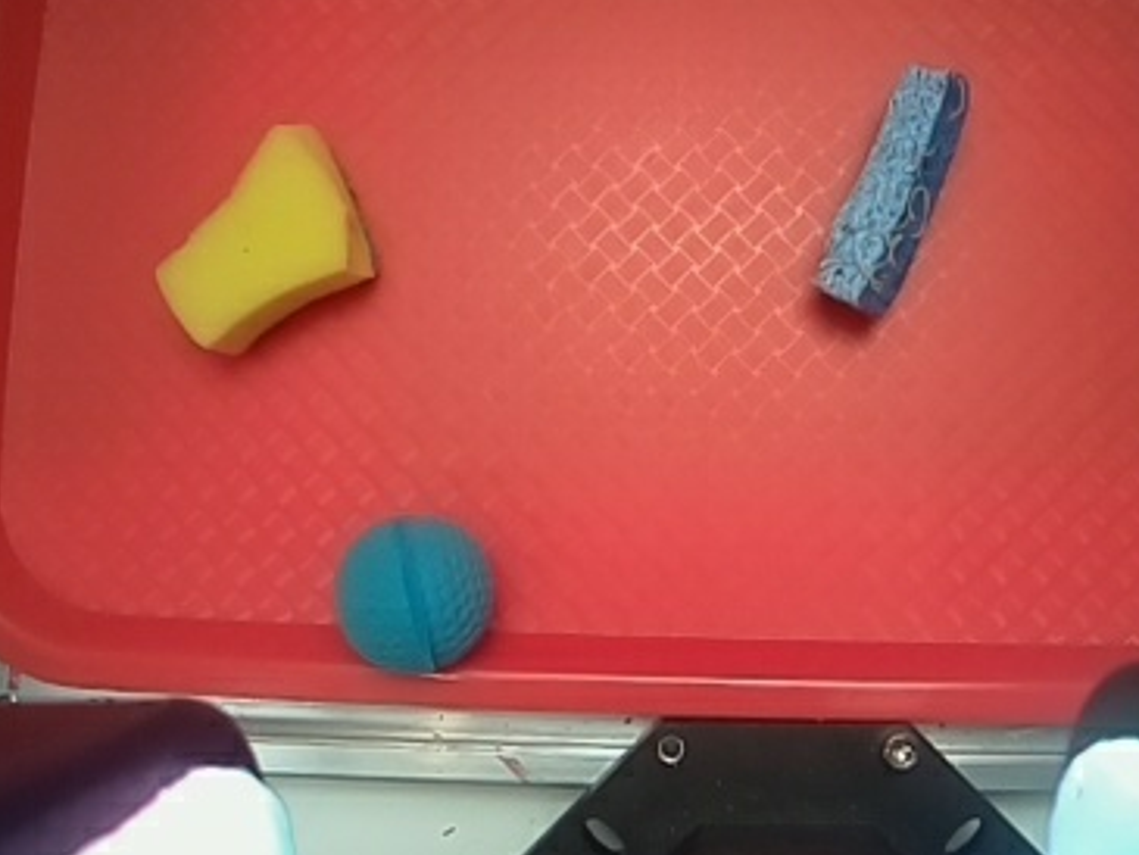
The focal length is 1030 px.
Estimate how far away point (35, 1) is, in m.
0.31
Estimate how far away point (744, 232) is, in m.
0.30
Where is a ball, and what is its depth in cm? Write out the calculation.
Location: (419, 594)
Opposite edges: (338, 597), (494, 597)
Apparent span = 494 - 338 = 156 px
Physical span ≈ 3.9 cm
Depth = focal length × physical span / apparent span = 1030 × 3.9 / 156 = 25.8 cm
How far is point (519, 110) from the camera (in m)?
0.30
